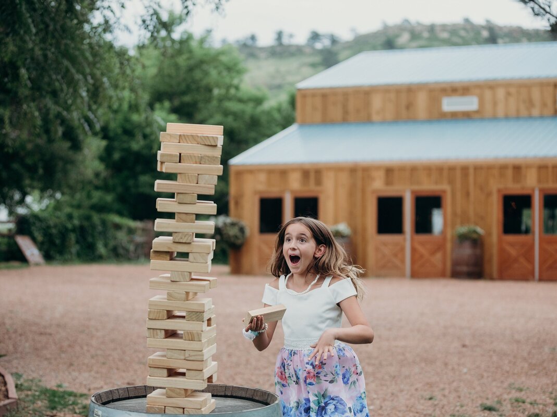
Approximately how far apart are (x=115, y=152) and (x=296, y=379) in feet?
95.1

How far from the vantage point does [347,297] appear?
10.0 ft

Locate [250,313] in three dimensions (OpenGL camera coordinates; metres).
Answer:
(-0.10, -0.37, -2.64)

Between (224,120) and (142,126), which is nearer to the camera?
(142,126)

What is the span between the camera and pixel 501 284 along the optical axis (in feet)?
55.6

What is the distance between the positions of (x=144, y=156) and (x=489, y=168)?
656 inches

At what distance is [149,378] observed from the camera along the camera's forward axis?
2.60 m

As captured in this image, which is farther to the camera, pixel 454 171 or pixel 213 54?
pixel 213 54

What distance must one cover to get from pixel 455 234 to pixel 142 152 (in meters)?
16.3

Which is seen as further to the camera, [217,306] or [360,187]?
[360,187]

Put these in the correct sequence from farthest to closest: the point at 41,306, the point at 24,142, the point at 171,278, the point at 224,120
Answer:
the point at 224,120, the point at 24,142, the point at 41,306, the point at 171,278

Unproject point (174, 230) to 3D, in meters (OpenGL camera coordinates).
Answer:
(-0.37, -0.08, -2.62)

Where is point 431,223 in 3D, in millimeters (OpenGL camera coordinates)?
(3861, -389, -18699)

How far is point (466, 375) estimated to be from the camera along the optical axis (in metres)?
7.08

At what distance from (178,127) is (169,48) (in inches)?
262

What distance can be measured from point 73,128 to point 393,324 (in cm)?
1318

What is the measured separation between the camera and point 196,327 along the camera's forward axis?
261cm

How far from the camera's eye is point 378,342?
9.04m

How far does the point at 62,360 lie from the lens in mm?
7541

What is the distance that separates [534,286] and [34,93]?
12079mm

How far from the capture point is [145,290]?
15433 mm

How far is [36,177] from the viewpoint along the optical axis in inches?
861

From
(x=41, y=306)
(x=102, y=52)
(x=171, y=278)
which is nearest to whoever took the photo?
(x=171, y=278)
